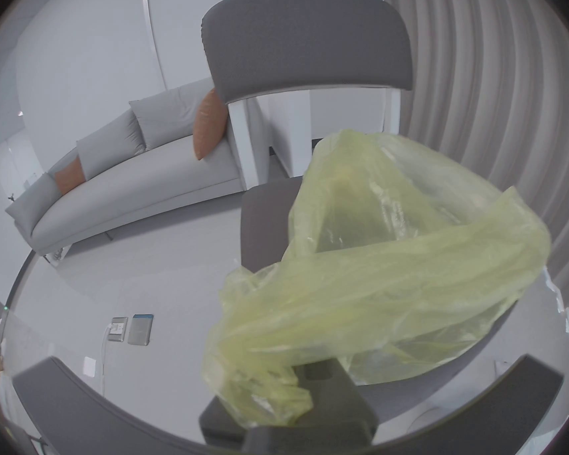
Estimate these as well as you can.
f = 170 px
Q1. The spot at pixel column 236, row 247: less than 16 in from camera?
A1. no

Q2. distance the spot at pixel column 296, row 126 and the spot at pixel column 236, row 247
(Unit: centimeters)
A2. approximately 70.2 cm

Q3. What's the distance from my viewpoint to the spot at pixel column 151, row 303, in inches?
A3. approximately 25.3 in

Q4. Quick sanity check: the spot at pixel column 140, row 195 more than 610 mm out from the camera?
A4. yes

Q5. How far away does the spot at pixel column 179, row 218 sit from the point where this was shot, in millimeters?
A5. approximately 1092 mm

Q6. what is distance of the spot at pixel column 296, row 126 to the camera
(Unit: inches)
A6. approximately 32.7 in

